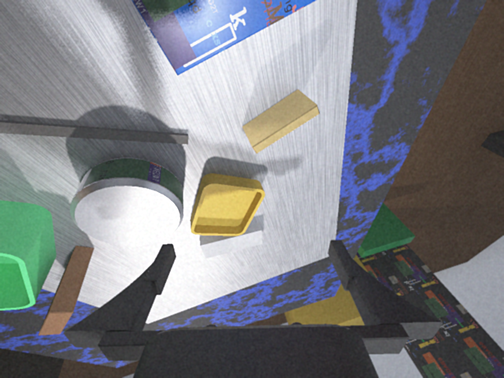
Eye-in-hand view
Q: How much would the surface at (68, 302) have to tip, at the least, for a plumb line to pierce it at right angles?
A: 90°
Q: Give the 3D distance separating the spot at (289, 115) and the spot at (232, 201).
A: 11.8 centimeters
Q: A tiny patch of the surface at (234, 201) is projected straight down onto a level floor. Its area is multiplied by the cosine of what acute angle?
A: 0°
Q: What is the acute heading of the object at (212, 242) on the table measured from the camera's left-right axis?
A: 3°
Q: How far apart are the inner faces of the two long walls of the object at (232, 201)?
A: 6.1 centimeters
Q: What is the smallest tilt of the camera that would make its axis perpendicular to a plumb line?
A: 45°
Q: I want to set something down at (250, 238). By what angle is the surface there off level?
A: 0°
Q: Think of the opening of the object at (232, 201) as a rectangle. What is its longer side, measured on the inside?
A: 7.3 centimeters
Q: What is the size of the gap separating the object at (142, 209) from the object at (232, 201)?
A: 1.4 centimeters
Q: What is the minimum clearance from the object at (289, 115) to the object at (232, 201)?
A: 5.0 centimeters
